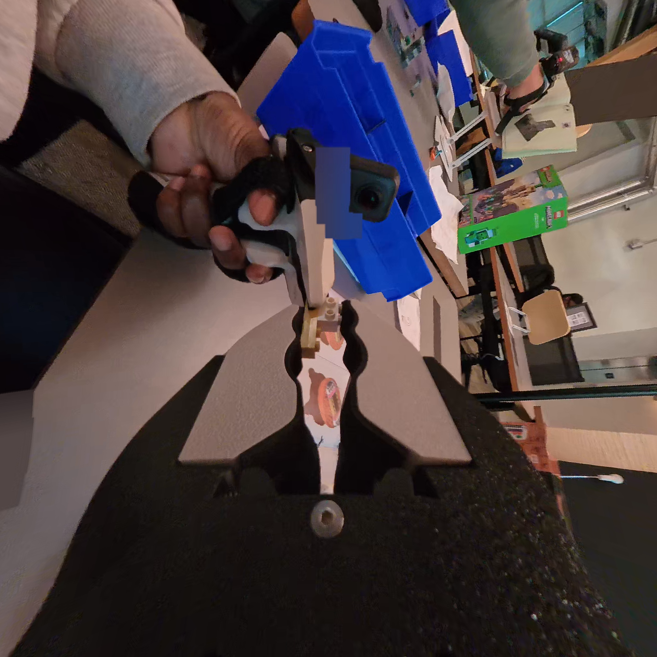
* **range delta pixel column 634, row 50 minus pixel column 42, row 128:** 319.0 cm.
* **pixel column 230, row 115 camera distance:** 16.8 cm.
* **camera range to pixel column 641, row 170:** 438.8 cm.
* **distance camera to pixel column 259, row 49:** 61.9 cm.
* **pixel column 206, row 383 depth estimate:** 8.2 cm.
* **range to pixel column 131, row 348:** 18.4 cm.
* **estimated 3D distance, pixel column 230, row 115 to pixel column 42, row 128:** 27.8 cm.
